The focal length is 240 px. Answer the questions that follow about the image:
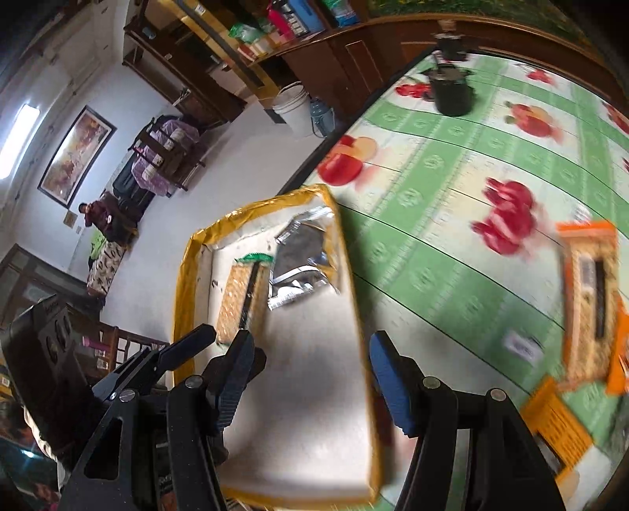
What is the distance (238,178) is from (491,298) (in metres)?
2.217

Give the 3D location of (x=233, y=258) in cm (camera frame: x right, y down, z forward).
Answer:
(-9.7, -1.5, 29.2)

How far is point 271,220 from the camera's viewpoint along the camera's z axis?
27.7cm

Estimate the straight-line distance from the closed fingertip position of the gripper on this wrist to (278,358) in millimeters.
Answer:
107

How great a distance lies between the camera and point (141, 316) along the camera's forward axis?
6.939ft

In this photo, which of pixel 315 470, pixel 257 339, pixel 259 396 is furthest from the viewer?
pixel 257 339

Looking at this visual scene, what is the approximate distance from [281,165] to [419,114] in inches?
64.63

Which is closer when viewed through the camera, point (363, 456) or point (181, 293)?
point (363, 456)

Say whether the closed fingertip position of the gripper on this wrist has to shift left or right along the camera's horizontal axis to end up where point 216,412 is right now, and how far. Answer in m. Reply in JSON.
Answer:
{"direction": "left", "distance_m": 0.032}

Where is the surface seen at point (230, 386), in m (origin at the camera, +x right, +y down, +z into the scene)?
(-0.030, 0.043, 0.079)

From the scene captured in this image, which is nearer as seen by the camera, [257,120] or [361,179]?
[361,179]

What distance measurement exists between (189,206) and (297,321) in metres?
2.664

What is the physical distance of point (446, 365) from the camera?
152 millimetres

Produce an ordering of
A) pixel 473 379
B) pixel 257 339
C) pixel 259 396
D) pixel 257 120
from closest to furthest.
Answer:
pixel 473 379, pixel 259 396, pixel 257 339, pixel 257 120

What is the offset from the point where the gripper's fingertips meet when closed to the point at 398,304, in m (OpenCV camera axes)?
(0.072, -0.009, 0.063)

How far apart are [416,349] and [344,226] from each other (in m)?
0.144

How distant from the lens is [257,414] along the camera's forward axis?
0.668 feet

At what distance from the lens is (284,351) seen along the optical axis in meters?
0.220

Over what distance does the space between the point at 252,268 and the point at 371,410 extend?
18.0cm

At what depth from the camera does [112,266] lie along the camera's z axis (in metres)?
3.262

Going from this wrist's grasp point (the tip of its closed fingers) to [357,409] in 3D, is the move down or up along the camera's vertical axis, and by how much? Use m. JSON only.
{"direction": "down", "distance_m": 0.075}

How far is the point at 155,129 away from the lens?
2233mm

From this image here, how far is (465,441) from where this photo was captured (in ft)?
0.386

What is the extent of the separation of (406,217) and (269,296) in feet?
0.504

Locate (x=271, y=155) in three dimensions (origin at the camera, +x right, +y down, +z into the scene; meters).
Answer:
(-0.342, -1.004, 1.901)

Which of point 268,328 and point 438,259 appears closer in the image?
point 438,259

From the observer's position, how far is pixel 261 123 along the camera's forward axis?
235.2 centimetres
